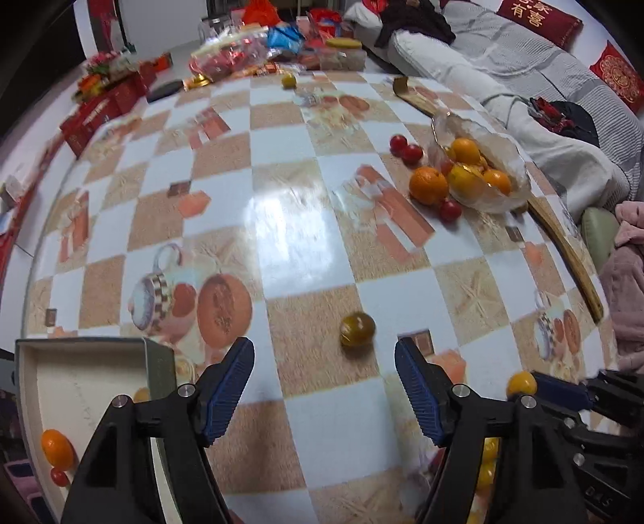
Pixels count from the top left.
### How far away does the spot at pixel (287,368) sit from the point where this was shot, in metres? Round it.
0.15 m

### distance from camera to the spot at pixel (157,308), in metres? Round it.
0.15 m

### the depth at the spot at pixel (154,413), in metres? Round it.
0.06 m

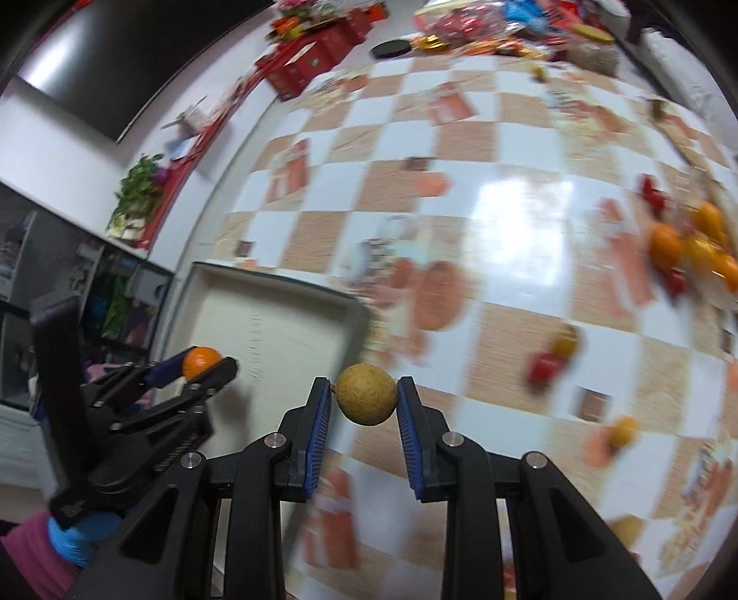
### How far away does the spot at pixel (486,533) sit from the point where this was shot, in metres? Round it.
0.04 m

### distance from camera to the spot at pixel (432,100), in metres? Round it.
0.26 m

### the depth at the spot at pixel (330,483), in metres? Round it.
0.18 m

